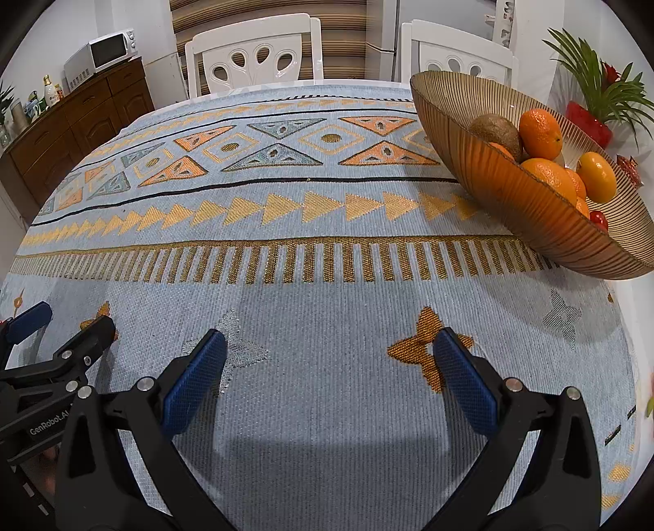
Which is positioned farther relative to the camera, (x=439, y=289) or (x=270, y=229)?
(x=270, y=229)

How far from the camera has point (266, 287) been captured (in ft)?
0.43

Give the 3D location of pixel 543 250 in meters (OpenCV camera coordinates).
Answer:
(0.128, -0.007, 0.108)

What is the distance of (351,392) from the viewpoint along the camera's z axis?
9.8 centimetres

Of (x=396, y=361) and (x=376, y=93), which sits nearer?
(x=396, y=361)

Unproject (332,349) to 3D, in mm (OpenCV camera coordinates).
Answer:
(3, 40, 110)

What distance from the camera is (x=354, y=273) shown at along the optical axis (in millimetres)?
134

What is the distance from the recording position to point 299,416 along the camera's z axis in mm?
92

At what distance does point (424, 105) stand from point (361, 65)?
167.7 centimetres

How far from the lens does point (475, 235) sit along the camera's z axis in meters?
0.15

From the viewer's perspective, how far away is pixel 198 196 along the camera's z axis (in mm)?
178

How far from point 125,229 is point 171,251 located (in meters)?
0.07

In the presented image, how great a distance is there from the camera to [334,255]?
0.463ft

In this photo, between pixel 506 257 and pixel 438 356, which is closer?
pixel 438 356

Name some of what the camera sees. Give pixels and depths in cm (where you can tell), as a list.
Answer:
- brown kiwi [496,130]: 13.8 cm
- small red fruit [599,219]
- ribbed amber glass bowl [510,196]

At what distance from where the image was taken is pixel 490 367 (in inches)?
2.87

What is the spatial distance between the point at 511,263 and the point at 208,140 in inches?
11.83

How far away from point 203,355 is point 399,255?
0.11 meters
